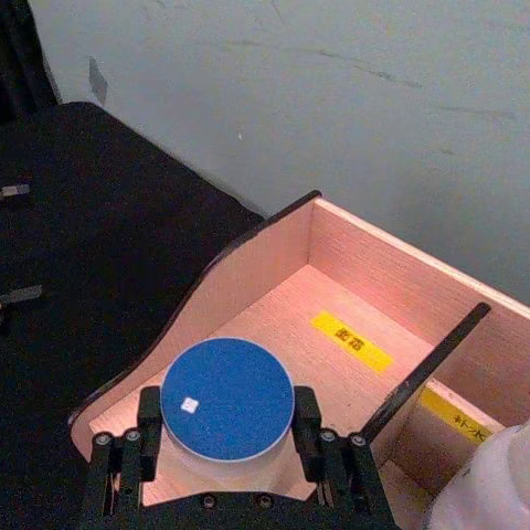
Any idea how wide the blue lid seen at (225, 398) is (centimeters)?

4.6 cm.

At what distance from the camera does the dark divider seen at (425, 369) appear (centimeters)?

18.0 cm.

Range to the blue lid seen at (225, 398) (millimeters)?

152 mm.

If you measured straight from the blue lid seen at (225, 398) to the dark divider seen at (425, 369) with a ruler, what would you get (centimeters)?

8.9 cm.

